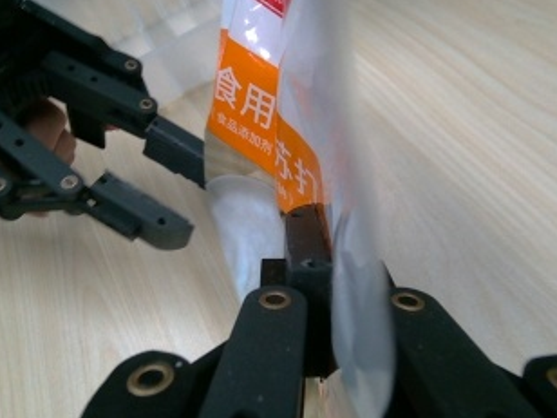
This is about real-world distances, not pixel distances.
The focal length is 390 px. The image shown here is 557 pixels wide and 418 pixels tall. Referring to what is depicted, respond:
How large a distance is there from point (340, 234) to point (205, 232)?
0.18 meters

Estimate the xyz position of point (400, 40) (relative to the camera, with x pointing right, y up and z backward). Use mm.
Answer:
(95, 131, -303)

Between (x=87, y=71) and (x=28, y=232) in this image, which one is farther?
(x=28, y=232)

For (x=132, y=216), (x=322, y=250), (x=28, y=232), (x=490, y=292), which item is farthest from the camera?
(x=28, y=232)

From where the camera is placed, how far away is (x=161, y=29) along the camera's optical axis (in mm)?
381

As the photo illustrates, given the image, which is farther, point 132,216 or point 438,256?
point 438,256

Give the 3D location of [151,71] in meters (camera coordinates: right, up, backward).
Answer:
(-0.092, 0.099, -0.282)

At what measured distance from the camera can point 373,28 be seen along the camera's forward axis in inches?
12.49

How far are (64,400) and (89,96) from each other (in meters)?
0.16

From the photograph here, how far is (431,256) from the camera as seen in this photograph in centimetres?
21.0

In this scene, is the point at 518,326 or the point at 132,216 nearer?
the point at 132,216

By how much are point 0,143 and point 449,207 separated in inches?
8.48

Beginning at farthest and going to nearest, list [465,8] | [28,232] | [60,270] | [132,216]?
[465,8]
[28,232]
[60,270]
[132,216]

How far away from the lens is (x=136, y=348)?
0.22m

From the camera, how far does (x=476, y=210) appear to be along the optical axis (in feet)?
0.71

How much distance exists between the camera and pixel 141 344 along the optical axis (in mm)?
220

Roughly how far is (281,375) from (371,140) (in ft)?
0.74

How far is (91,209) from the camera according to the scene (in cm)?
15.1

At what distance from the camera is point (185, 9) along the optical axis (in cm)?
38.9

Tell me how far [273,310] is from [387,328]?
0.061 ft

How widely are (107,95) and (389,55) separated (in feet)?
0.70

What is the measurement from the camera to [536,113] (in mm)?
242

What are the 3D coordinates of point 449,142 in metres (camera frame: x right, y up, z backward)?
(0.107, 0.042, -0.245)
